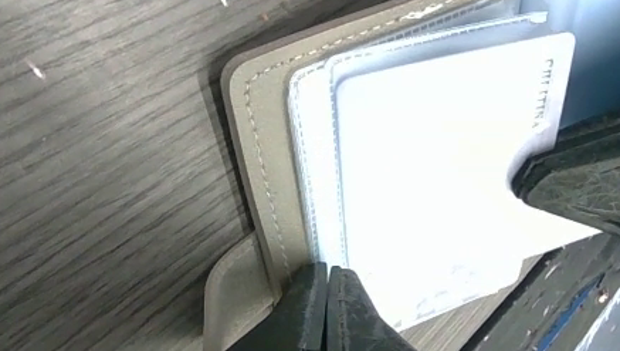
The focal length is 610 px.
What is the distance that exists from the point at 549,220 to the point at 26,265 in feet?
0.456

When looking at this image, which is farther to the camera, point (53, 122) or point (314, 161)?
point (314, 161)

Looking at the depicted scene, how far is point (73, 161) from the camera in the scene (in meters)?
0.100

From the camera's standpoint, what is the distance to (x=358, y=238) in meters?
0.146

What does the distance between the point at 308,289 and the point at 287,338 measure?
2.9 centimetres

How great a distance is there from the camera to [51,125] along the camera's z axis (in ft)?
0.314

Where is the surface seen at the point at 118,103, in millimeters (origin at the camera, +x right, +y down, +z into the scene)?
(-31, -12, 102)

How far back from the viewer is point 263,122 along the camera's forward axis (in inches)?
4.69

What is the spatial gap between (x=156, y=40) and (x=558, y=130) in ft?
0.323

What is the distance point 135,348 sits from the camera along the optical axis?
12.2 centimetres

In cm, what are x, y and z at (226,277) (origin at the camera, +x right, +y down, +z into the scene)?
(-1.8, 2.2, 13.0)

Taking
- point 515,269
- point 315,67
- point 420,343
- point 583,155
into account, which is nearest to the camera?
point 315,67

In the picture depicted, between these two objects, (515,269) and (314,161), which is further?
(515,269)

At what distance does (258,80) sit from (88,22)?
0.104 feet

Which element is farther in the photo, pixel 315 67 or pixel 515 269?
pixel 515 269

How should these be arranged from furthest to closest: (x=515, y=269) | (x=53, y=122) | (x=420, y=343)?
1. (x=420, y=343)
2. (x=515, y=269)
3. (x=53, y=122)

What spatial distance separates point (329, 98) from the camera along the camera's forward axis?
123 mm

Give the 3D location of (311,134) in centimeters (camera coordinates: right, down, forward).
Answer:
(0.0, -0.8, 12.4)

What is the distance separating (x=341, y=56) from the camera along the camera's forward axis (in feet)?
0.398

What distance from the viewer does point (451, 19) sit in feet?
0.446

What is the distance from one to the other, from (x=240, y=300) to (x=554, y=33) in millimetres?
95

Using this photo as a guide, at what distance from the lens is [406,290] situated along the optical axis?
168 mm

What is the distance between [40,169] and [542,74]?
10.5cm
